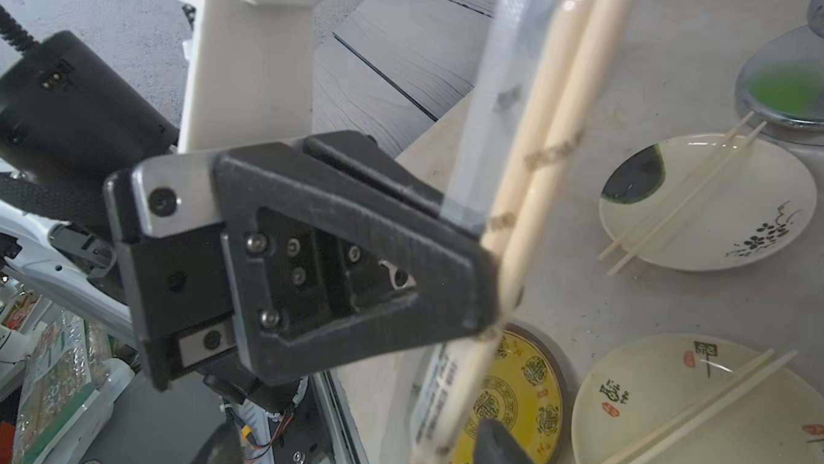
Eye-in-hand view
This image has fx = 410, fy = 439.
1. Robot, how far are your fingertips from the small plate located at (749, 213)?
16.3in
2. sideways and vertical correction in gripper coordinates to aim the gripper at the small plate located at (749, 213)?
12.8in to the right, 3.1in down
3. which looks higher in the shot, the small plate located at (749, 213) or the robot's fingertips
the small plate located at (749, 213)
